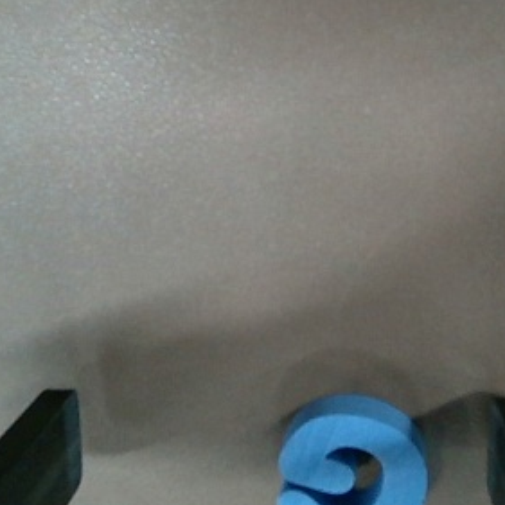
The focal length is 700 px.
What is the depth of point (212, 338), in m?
0.147
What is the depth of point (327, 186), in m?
0.139
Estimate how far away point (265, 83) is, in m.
0.135
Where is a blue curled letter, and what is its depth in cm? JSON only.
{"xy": [342, 428], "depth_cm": 14.4}
